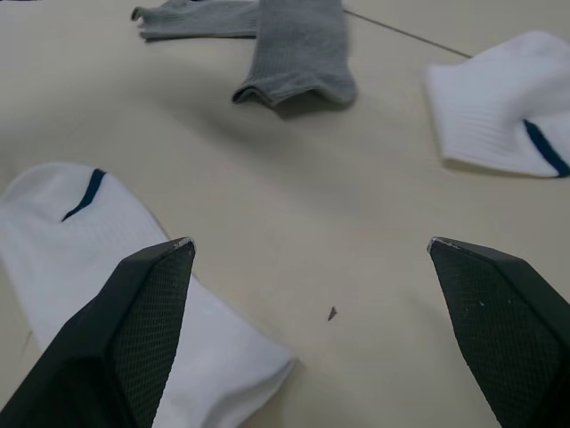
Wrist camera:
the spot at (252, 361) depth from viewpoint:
0.156 m.
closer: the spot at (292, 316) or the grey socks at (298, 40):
The spot at (292, 316).
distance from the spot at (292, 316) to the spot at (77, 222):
0.160 m.
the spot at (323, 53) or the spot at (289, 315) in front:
The spot at (289, 315).
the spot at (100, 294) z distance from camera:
0.067 m.
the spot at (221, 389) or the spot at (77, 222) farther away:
The spot at (77, 222).
